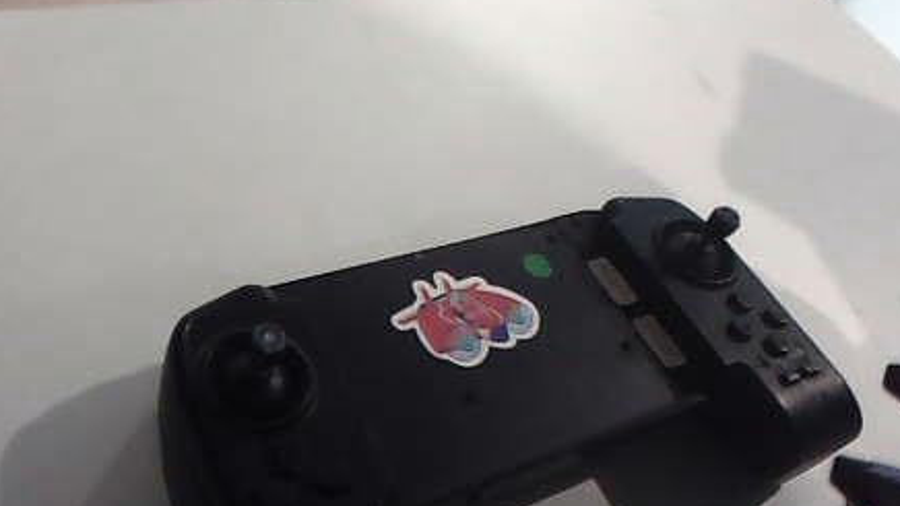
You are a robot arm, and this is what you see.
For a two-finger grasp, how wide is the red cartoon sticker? 4 cm
